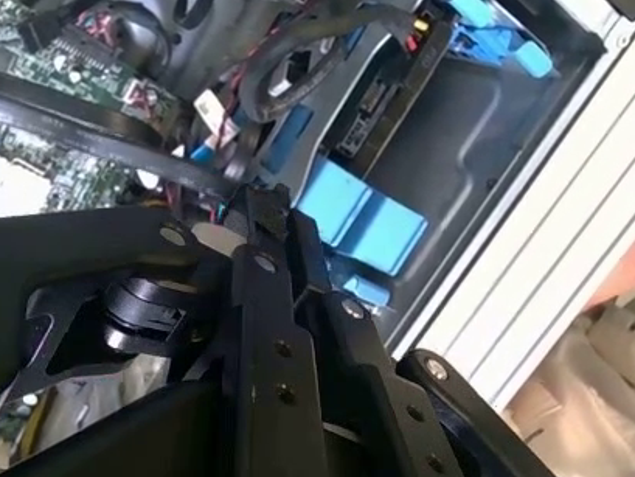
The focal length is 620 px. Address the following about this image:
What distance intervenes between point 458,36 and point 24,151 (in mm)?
213

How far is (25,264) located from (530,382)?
2.358ft

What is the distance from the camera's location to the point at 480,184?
0.256 metres

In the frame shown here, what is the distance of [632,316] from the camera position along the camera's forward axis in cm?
83.7

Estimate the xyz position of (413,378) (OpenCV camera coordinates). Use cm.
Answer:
(1.7, 2.5, 11.4)

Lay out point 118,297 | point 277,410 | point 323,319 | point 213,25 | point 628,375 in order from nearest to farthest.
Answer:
point 277,410 → point 118,297 → point 323,319 → point 213,25 → point 628,375

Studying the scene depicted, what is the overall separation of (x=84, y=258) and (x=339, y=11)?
19.1 centimetres

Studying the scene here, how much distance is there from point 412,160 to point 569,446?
18.60 inches

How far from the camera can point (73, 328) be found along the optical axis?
9.7 centimetres

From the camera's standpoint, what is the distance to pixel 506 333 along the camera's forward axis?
0.511m

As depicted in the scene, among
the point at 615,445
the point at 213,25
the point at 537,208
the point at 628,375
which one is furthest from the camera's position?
the point at 628,375

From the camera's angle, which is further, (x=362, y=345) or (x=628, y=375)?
(x=628, y=375)

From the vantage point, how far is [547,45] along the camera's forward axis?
237 mm

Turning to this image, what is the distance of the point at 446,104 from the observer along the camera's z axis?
29.4cm

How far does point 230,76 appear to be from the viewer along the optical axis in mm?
279

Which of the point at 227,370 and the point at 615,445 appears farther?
the point at 615,445

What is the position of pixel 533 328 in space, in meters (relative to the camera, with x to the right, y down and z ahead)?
(0.174, 0.074, 0.521)

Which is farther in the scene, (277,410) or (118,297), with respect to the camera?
(118,297)

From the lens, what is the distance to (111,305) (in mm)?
100

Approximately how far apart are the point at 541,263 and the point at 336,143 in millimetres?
319

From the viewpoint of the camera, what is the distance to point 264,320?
0.099 metres

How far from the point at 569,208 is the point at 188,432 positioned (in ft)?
1.493

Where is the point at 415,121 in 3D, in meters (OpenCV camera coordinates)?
(0.046, -0.056, 0.306)
